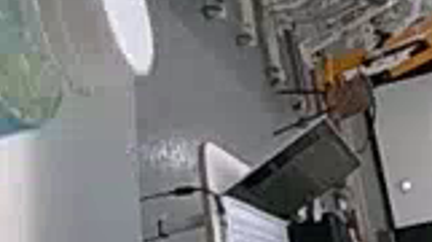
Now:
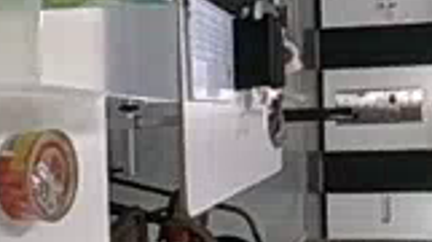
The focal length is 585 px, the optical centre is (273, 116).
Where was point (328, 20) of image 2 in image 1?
[401, 218]
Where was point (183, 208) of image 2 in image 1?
out of view
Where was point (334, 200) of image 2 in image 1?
out of view
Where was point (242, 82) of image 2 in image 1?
out of view
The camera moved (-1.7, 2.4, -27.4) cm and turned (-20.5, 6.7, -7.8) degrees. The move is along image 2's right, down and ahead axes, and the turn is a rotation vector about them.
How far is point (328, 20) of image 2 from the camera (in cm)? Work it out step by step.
Same point in image 1: (401, 218)
Lens distortion: small
With the camera's turn undone = (401, 218) rotated by (20.5, -6.7, 7.8) degrees = (330, 19)
Parallax in x = 330 - 328 = 2 px, too small to triangulate
Estimated depth ≈ 684.6 cm
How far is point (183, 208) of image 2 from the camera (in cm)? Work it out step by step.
Same point in image 1: out of view, so can't triangulate
Estimated depth ≈ 122.6 cm
